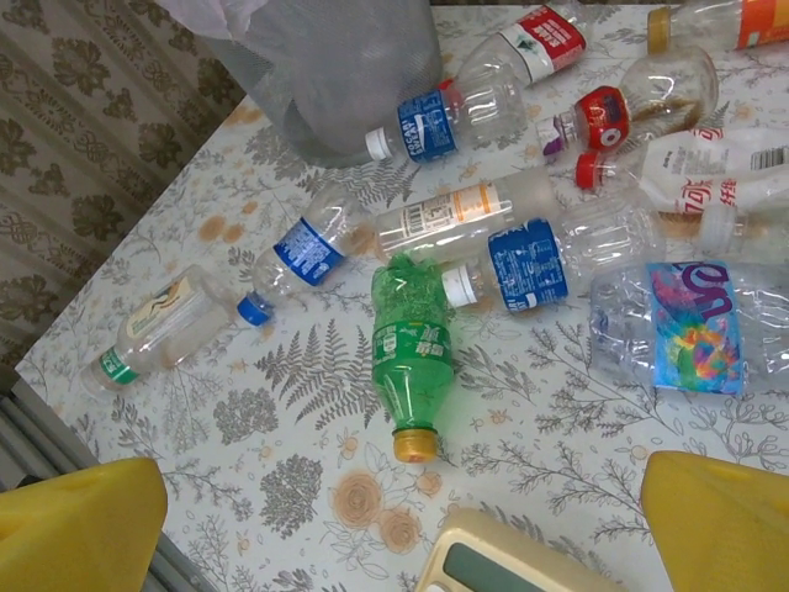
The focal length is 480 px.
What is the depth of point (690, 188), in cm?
36.9
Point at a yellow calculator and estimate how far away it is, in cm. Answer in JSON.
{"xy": [481, 554], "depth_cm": 29.5}
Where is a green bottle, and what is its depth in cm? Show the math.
Position in the image: (412, 348)
Opposite edges: (411, 260), (414, 461)
Span in the image = sqrt((414 - 411)^2 + (461 - 260)^2) = 201 px
Real span ≈ 15.7 cm
Distance from the camera = focal length * real span / span in the image = 480 * 15.7 / 201 = 37.5 cm
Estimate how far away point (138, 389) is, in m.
0.50
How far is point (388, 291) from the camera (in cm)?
38.0
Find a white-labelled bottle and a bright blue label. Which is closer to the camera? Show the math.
White-labelled bottle: pixel (448, 227), depth ≈ 39.6 cm
Bright blue label: pixel (524, 252), depth ≈ 34.8 cm
Comparison: 34.8 < 39.6
Closer: bright blue label
